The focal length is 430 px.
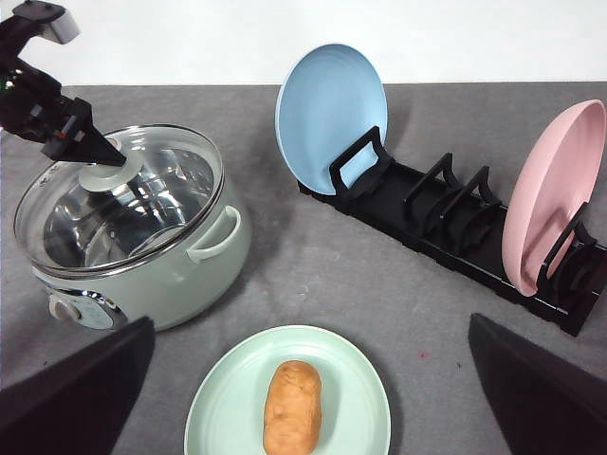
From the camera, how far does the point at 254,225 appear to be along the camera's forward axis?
24.69 inches

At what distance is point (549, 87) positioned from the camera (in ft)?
2.403

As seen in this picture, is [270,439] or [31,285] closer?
[270,439]

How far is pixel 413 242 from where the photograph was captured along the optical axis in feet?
1.786

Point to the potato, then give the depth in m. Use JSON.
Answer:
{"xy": [291, 406], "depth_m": 0.392}

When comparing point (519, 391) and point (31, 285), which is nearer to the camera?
point (519, 391)

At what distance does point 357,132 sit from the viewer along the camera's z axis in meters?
0.638

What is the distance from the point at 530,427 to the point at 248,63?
34.88 inches

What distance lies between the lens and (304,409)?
1.286 ft

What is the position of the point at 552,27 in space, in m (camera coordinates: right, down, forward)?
(0.384, -0.318, 0.686)

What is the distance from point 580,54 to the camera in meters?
0.705

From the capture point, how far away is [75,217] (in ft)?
1.746

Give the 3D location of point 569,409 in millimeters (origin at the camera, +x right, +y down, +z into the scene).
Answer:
(45, 32, 74)

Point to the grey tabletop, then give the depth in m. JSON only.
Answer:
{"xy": [313, 276], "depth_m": 0.551}

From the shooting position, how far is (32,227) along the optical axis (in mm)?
492

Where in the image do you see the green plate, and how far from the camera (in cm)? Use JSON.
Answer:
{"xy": [229, 408], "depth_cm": 44.7}

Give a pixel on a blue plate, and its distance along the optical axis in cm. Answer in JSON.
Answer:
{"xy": [328, 114], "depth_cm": 60.4}

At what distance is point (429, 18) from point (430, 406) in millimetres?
611

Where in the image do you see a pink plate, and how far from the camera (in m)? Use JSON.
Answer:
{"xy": [560, 193], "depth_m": 0.490}

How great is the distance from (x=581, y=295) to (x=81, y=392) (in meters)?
0.477

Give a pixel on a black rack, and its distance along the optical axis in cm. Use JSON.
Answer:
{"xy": [447, 222], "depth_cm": 50.1}

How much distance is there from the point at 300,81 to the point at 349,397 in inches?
15.08

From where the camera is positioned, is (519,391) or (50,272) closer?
(519,391)
